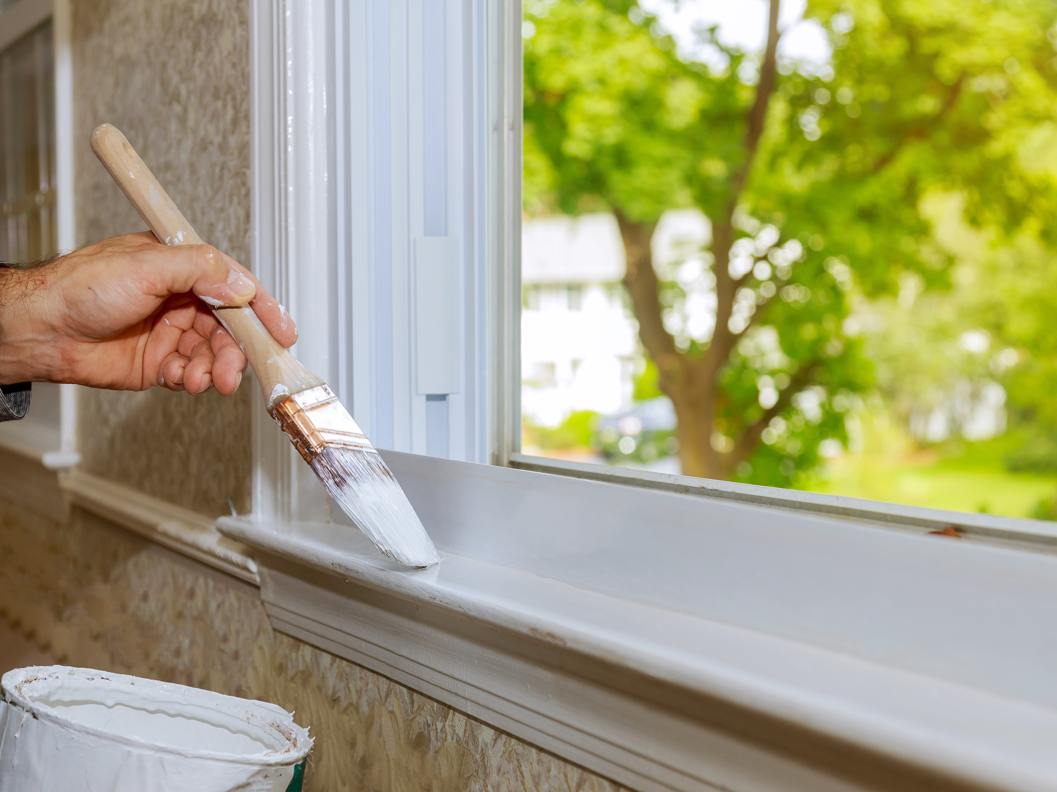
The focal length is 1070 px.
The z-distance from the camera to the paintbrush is 53.6 cm.
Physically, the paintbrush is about 27.0 cm in length.
